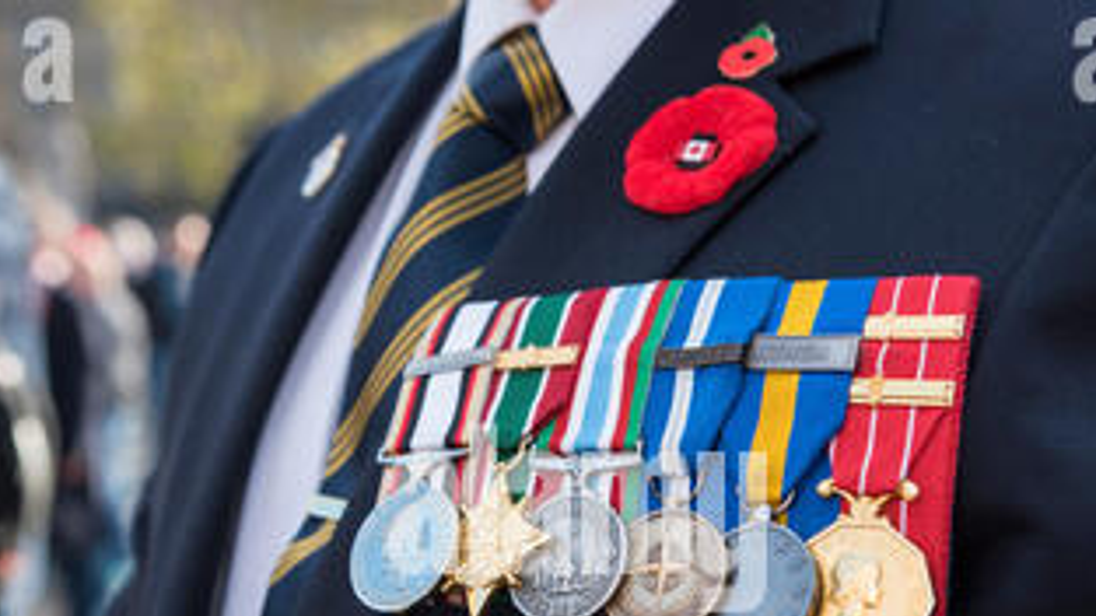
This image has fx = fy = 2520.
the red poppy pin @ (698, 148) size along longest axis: 0.045 meters
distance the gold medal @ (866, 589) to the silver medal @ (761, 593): 0.028 meters
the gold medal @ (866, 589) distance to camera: 0.620 meters
